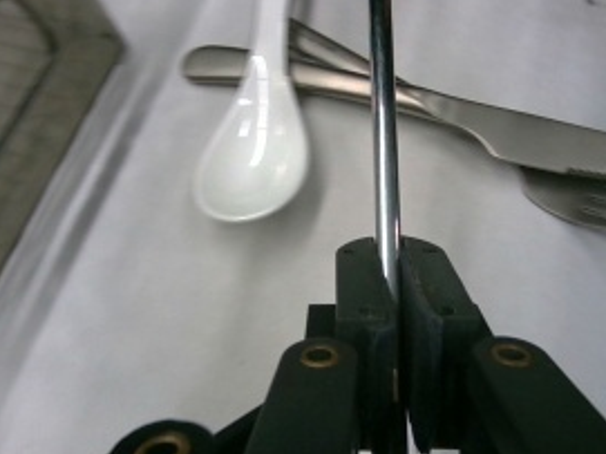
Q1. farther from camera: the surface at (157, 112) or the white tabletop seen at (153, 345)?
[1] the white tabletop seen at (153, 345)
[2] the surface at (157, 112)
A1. [2] the surface at (157, 112)

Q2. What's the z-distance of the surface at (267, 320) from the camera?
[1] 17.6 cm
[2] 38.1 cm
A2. [1] 17.6 cm

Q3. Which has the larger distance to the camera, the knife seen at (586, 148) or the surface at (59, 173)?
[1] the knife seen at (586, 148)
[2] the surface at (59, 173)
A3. [2] the surface at (59, 173)

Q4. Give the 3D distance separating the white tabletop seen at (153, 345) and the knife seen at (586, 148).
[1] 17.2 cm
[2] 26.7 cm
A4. [1] 17.2 cm

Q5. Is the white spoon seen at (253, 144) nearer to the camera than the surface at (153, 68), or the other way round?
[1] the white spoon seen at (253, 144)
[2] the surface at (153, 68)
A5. [1] the white spoon seen at (253, 144)

